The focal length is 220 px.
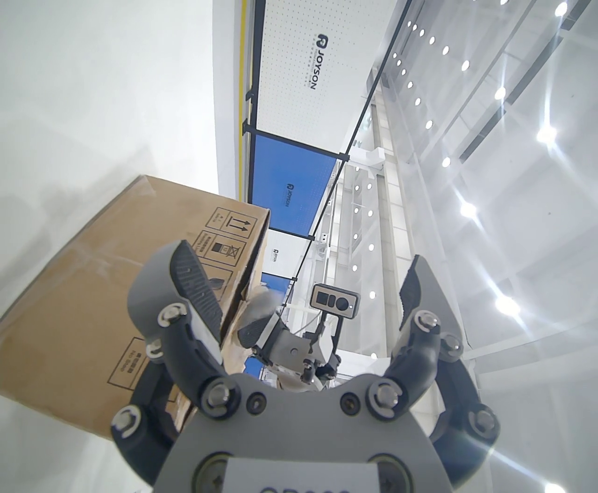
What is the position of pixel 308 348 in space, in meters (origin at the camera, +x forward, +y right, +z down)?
(0.244, 0.004, 0.113)

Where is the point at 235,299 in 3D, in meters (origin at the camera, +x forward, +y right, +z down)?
(0.211, -0.066, 0.050)

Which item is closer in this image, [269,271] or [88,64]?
[88,64]

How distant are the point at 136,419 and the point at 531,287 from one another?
20.890 feet

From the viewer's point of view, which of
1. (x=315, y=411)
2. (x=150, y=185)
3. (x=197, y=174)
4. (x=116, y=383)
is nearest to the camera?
(x=315, y=411)

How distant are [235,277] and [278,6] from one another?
7.423 feet

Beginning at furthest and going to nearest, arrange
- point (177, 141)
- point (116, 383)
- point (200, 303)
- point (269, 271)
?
1. point (269, 271)
2. point (177, 141)
3. point (116, 383)
4. point (200, 303)

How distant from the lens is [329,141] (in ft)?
7.585

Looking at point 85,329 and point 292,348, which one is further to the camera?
point 292,348

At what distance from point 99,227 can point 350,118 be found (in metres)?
2.338

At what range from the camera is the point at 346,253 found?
28.474 ft

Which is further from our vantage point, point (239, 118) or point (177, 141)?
point (239, 118)

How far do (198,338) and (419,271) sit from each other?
3.48 inches

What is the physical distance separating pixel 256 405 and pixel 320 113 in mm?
2448

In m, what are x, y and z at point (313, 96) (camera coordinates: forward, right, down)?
(2.017, 0.074, -1.381)

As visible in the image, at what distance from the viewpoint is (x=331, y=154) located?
7.933ft

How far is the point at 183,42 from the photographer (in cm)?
26.4

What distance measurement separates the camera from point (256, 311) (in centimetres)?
24.2

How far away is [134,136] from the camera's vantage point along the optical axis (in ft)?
0.783

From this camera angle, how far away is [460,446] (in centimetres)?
5.8

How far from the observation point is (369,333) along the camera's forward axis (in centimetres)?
768.8

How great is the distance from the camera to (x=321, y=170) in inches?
101.68

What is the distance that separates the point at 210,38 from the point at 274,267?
4.018m
